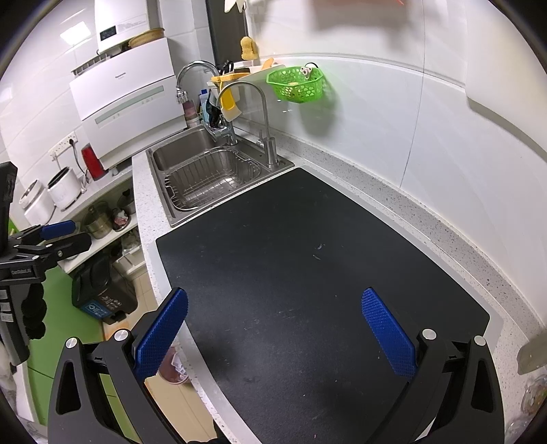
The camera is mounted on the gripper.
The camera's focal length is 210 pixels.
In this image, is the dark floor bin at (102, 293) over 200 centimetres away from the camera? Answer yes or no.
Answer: No.
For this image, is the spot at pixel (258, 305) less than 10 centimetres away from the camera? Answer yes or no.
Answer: No.
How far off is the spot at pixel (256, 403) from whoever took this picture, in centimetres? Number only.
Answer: 22.6
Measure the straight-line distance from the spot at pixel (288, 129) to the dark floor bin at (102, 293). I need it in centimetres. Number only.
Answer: 136.4
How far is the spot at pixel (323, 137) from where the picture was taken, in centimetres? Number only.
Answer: 53.6
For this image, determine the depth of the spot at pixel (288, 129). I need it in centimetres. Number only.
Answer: 64.6
